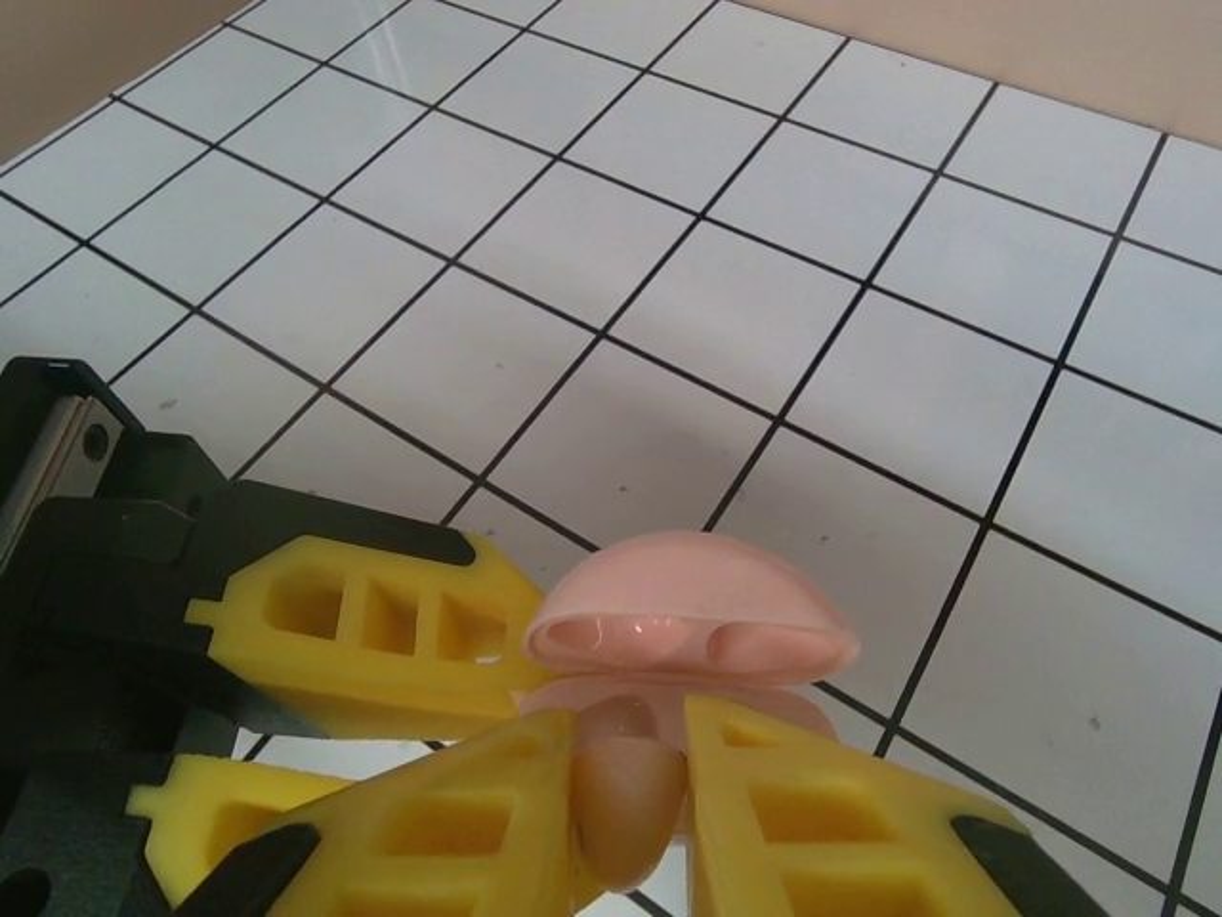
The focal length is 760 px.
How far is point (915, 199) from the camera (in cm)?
42.1
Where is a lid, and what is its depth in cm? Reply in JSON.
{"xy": [684, 606], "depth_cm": 9.9}
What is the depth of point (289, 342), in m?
0.392
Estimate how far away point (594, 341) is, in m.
0.382
